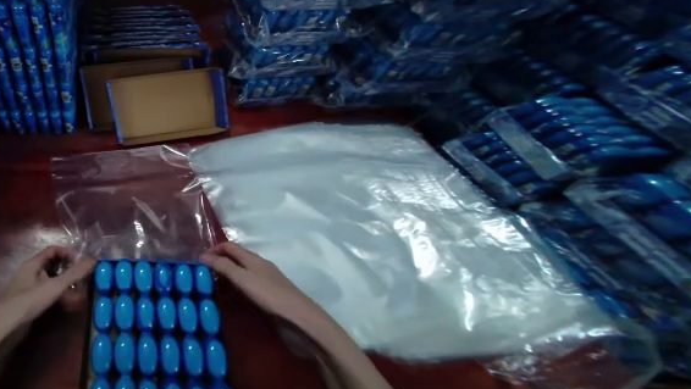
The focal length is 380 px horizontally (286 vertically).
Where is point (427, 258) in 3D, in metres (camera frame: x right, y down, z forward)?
(0.078, 0.092, 0.586)

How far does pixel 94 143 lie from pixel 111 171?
8.0 cm

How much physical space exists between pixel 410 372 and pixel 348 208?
8.49 inches

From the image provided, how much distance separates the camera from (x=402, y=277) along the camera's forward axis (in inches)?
21.98

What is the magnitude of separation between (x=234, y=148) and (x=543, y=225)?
38.3 cm

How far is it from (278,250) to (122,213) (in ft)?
0.645

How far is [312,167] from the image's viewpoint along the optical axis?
1.992 feet

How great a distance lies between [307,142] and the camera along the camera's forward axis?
625 millimetres

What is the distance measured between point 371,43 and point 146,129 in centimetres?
37.1

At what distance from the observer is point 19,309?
284 mm

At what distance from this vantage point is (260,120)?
2.196 feet

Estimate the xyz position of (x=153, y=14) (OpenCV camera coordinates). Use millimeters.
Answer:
(-261, -383, 541)

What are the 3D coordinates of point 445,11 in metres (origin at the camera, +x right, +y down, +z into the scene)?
(0.121, -0.290, 0.551)

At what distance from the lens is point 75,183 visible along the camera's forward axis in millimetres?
443

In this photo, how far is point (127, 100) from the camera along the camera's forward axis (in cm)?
50.1

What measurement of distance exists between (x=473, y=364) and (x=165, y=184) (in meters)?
0.377

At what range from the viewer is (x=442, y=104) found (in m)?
0.779

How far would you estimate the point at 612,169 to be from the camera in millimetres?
647
